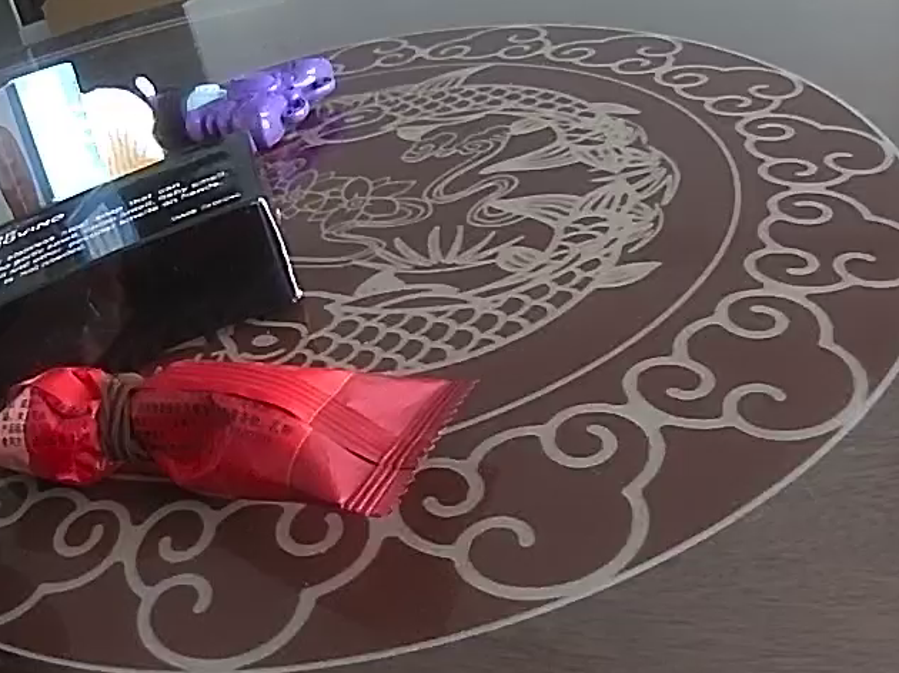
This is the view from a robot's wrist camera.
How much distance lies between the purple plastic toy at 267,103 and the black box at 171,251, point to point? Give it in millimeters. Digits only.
134
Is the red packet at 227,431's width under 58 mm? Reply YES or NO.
YES
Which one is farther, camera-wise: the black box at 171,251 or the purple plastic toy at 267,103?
purple plastic toy
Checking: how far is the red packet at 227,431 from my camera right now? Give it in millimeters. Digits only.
186
